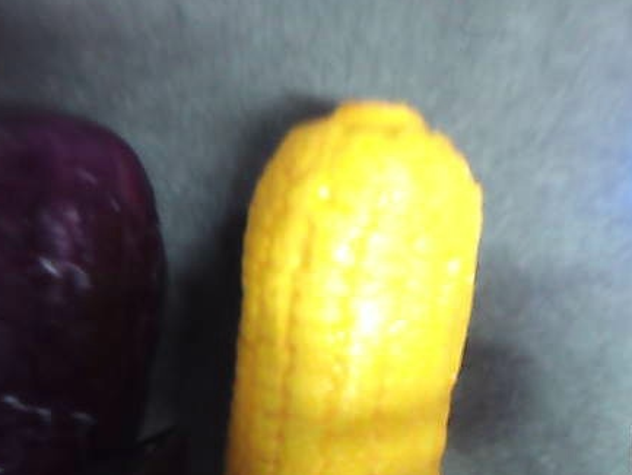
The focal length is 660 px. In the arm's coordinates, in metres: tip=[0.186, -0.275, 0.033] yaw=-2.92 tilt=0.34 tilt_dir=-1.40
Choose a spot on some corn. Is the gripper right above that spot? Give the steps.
Corn: at (345, 382)
Going straight down, the gripper lands at: (412, 443)
Error right in the picture ~ -0.011 m
Error up in the picture ~ 0.015 m
Picture right, in the arm's axes = (cos(yaw), sin(yaw)) = (cos(-2.92), sin(-2.92)) = (-0.976, -0.220)
Picture up, in the arm's axes = (-sin(yaw), cos(yaw)) = (0.220, -0.976)
Move = error right * picture right + error up * picture up = -0.011 * (-0.976, -0.220) + 0.015 * (0.220, -0.976) = (0.014, -0.012) m
New position = tip + move = (0.186, -0.275) + (0.014, -0.012) = (0.200, -0.287) m
Distance to move = sqrt(0.014**2 + (-0.012)**2) = 0.018 m
Lined up (within 0.02 m)? 0.018 < 0.02, so yes
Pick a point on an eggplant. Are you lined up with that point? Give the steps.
Eggplant: at (37, 325)
Going straight down, the gripper lands at: (412, 443)
Error right in the picture ~ -0.066 m
Error up in the picture ~ 0.025 m
Picture right, in the arm's axes = (cos(yaw), sin(yaw)) = (cos(-2.92), sin(-2.92)) = (-0.976, -0.220)
Picture up, in the arm's axes = (-sin(yaw), cos(yaw)) = (0.220, -0.976)
Move = error right * picture right + error up * picture up = -0.066 * (-0.976, -0.220) + 0.025 * (0.220, -0.976) = (0.070, -0.010) m
New position = tip + move = (0.186, -0.275) + (0.070, -0.010) = (0.256, -0.285) m
Distance to move = sqrt(0.070**2 + (-0.010)**2) = 0.071 m
Lined up (within 0.02 m)? 0.071 >= 0.02, so no
